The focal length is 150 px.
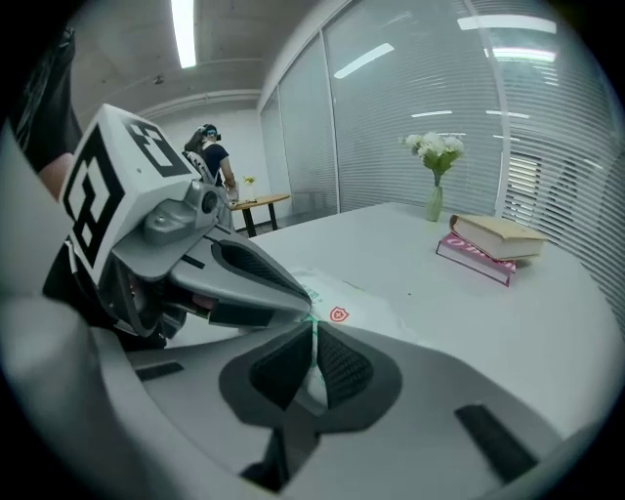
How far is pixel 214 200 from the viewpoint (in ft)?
0.334

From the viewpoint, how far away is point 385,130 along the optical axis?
2.239ft

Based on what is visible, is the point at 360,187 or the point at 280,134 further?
the point at 280,134

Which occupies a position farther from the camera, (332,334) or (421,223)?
(421,223)

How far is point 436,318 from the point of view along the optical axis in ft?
0.463

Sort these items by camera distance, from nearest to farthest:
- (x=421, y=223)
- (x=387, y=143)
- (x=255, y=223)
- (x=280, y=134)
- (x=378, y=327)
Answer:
(x=378, y=327) < (x=421, y=223) < (x=387, y=143) < (x=280, y=134) < (x=255, y=223)

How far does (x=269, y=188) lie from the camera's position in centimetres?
295.8

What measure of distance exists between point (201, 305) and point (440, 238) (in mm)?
480

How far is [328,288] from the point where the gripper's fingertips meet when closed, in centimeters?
5.3

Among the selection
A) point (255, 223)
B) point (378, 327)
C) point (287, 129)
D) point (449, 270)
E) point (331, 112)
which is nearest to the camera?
point (378, 327)

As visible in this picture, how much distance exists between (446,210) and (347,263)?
2.255 feet

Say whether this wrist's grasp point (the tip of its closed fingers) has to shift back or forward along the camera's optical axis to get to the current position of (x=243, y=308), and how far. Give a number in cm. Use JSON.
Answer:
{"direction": "back", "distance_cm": 2.5}

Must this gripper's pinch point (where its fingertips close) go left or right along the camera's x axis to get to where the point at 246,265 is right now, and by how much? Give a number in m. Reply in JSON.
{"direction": "left", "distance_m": 0.057}

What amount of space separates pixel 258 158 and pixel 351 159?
2502 millimetres

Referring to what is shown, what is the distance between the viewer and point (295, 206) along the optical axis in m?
2.120

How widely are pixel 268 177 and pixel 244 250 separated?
327.5cm

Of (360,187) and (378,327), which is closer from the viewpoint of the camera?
(378,327)

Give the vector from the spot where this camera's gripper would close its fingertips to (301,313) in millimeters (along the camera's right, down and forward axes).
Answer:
(-4, -3, 4)

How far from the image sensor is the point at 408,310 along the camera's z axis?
0.162 m

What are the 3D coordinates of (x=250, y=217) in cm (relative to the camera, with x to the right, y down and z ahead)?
(-81.6, -40.8, 174.2)

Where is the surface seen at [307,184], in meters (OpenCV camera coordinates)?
(-0.099, -0.772, 1.646)

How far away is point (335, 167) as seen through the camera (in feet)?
3.779

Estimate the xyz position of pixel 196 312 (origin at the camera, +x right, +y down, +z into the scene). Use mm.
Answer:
(-74, 40, 73)

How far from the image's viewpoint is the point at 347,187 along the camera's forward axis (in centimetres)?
112.9

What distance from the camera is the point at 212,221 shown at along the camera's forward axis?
11.3cm

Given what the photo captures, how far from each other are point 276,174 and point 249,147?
0.991m

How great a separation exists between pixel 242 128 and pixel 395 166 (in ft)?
10.408
